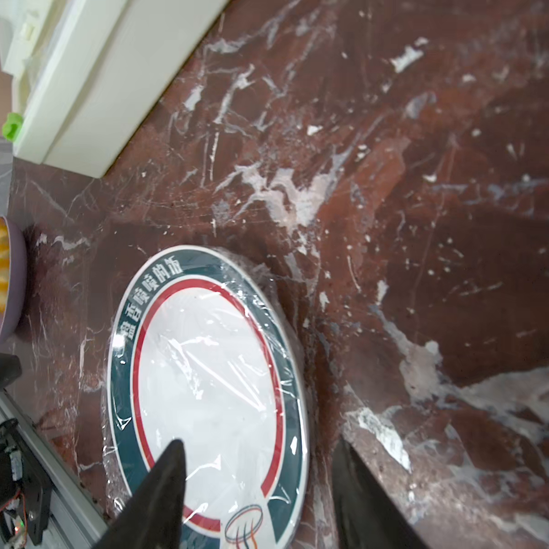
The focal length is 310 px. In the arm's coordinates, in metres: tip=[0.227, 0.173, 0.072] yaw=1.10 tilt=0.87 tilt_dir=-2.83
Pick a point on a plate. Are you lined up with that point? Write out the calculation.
Plate: at (204, 374)
Where the gripper would land if lowered vertically: (350, 403)
Error right in the picture ~ -0.096 m
Error up in the picture ~ 0.002 m
Picture right, in the arm's axes = (cos(yaw), sin(yaw)) = (cos(1.10), sin(1.10)) = (0.454, 0.891)
Picture up, in the arm's axes = (-sin(yaw), cos(yaw)) = (-0.891, 0.454)
Move = error right * picture right + error up * picture up = -0.096 * (0.454, 0.891) + 0.002 * (-0.891, 0.454) = (-0.045, -0.085) m
New position = tip + move = (0.227, 0.173) + (-0.045, -0.085) = (0.182, 0.088) m
Length of the move = sqrt((-0.045)**2 + (-0.085)**2) = 0.096 m
Lined up (within 0.02 m)? 0.096 >= 0.02, so no
